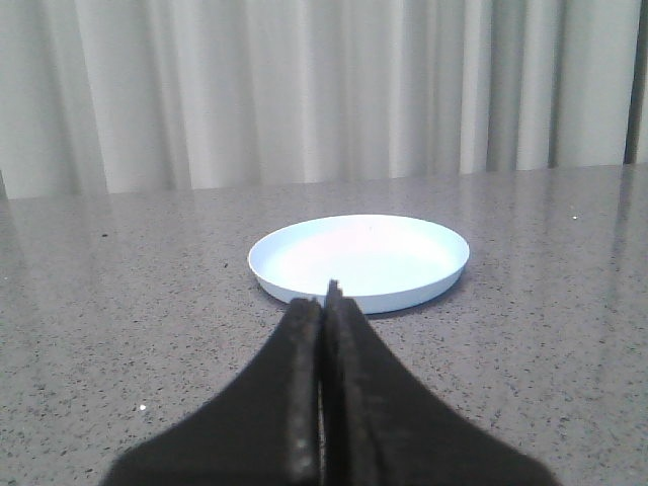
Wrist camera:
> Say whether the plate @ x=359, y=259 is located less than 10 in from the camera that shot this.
no
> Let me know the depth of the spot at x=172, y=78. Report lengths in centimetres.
Maybe 73.3 cm.
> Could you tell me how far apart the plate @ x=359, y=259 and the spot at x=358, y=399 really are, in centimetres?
~37.6 cm
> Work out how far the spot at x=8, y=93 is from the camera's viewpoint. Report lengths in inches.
Maybe 28.6 in.
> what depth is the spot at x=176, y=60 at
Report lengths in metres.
Somewhere near 0.719 m.
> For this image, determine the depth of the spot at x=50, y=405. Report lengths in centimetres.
The depth is 27.8 cm.
